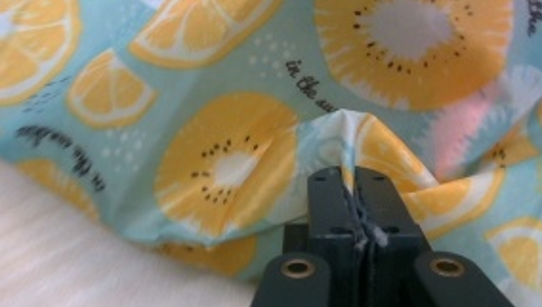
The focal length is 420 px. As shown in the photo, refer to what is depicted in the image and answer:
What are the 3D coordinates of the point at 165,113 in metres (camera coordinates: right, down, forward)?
(-0.027, -0.010, 0.112)

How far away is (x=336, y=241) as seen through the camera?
0.250ft

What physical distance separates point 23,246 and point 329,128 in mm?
97

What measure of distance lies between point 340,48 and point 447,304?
0.079 m

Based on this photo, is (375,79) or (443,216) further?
(375,79)

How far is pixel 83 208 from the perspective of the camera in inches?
4.35

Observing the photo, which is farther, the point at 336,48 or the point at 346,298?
the point at 336,48

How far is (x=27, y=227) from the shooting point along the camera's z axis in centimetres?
13.2

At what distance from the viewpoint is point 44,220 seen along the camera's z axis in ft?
0.438

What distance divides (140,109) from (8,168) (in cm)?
5.7

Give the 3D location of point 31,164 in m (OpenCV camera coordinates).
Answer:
(-0.061, 0.003, 0.113)

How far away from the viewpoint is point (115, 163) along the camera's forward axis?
0.110 meters

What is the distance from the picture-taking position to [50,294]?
0.124 metres

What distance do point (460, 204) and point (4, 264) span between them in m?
0.131

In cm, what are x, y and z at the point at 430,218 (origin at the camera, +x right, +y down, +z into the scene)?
(4.2, 1.7, 10.4)

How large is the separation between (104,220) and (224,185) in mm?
31

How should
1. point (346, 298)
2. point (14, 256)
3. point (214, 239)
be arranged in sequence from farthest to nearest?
point (14, 256)
point (214, 239)
point (346, 298)

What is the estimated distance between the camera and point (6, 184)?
0.137 m

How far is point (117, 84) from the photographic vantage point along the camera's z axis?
0.368ft

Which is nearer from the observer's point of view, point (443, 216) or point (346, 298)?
point (346, 298)

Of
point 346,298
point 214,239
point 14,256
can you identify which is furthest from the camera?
point 14,256

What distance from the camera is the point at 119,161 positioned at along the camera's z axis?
0.110 metres

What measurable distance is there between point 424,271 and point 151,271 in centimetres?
7.6
